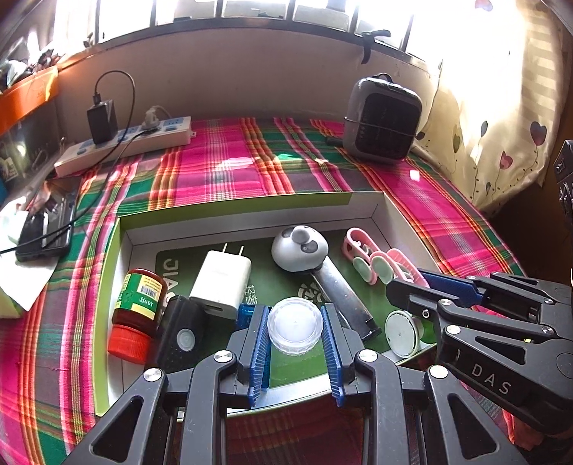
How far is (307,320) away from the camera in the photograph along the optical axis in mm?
106

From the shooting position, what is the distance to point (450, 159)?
1.543ft

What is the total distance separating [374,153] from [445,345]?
0.314 metres

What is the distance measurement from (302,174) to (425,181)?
0.226 metres

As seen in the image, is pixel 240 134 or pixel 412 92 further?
pixel 240 134

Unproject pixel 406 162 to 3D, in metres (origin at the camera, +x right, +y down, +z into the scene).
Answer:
(0.224, -0.135, 0.388)

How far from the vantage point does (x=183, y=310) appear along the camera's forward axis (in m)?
0.119

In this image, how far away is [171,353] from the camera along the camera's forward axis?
10.2cm

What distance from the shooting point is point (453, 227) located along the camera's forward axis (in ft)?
0.862

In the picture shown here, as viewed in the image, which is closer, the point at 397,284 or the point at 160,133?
the point at 397,284

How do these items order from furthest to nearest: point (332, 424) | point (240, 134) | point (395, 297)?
point (240, 134) > point (395, 297) > point (332, 424)

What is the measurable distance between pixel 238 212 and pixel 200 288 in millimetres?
71

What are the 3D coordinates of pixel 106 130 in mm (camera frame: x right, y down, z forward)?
(-283, -168, 266)

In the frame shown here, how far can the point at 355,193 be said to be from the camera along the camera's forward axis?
205 mm

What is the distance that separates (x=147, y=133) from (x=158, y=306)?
0.288 m

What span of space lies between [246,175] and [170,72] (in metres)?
0.324

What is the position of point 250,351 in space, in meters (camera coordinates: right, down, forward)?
(-0.014, 0.045, 0.081)

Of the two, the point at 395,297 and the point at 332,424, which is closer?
the point at 332,424

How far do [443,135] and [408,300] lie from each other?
1.869 feet

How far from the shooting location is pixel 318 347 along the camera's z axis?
13.9 cm

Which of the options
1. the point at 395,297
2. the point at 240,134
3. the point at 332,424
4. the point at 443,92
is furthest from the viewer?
the point at 443,92

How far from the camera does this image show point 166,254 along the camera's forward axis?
0.174 metres

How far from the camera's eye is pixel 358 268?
18.0cm
